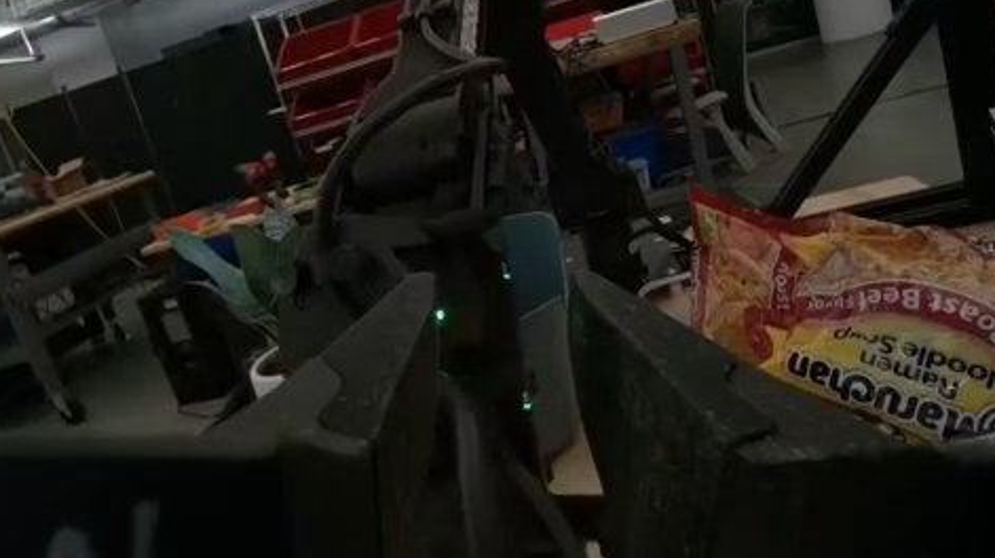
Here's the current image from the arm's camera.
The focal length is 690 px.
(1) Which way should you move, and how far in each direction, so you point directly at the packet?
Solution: 19.9 centimeters to the right and 10.2 centimeters down, then it's aligned.
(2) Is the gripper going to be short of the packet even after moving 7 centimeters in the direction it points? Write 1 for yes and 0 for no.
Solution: 1
